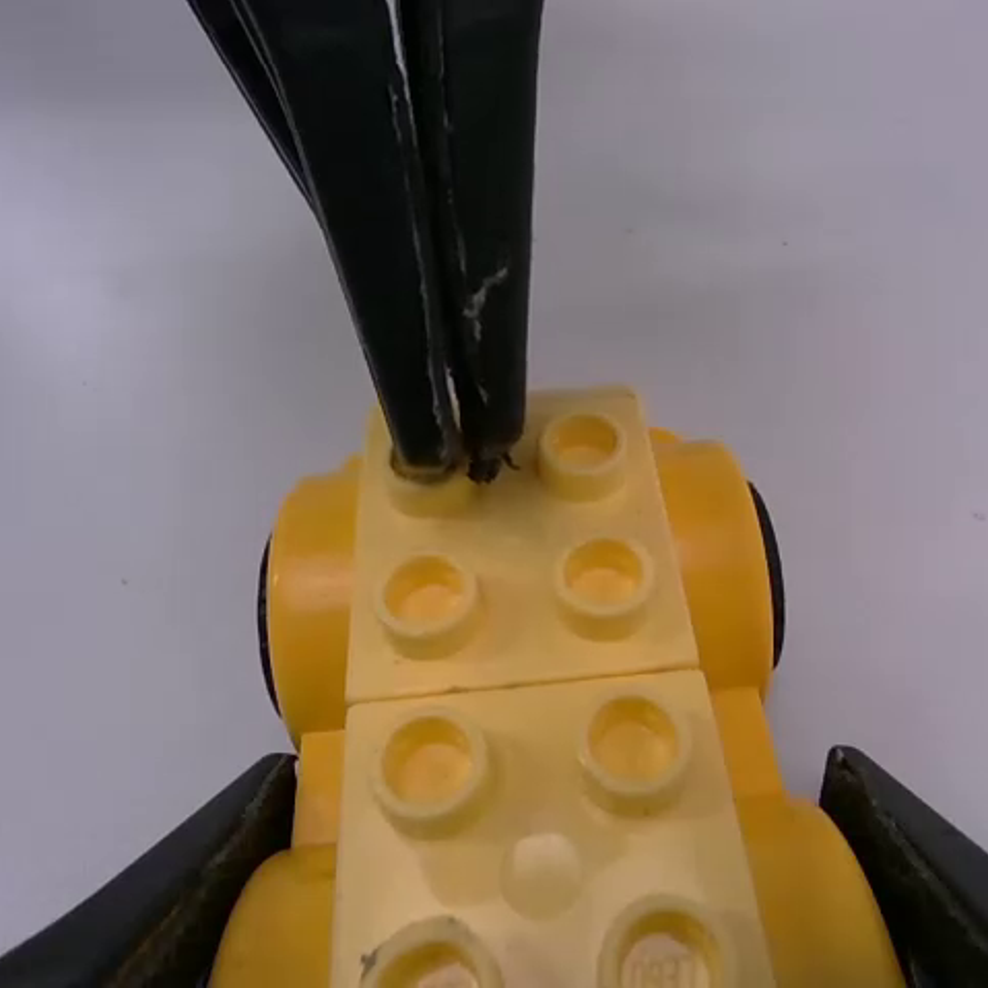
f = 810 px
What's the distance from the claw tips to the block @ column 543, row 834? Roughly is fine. It's 0.03 m.
